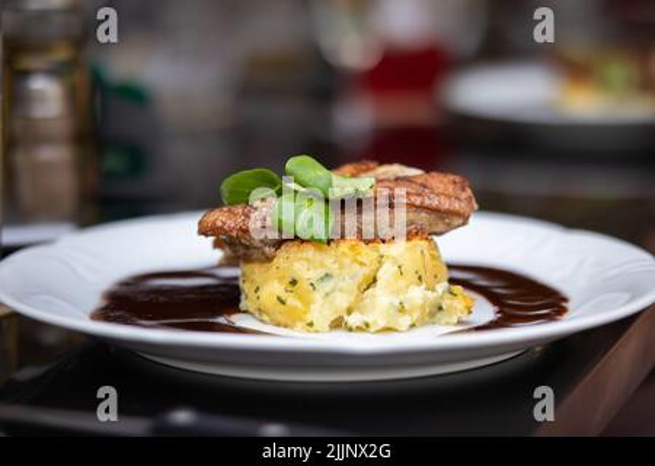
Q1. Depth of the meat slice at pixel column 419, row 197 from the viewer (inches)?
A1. ~29.6 inches.

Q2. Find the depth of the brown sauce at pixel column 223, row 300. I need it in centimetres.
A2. ~78.9 centimetres.

